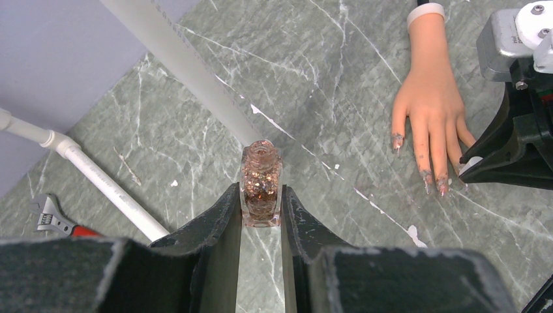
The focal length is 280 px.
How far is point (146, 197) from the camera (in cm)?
46.3
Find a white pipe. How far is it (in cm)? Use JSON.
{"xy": [141, 15], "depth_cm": 16.1}
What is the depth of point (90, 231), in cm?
46.0
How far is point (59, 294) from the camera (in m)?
0.036
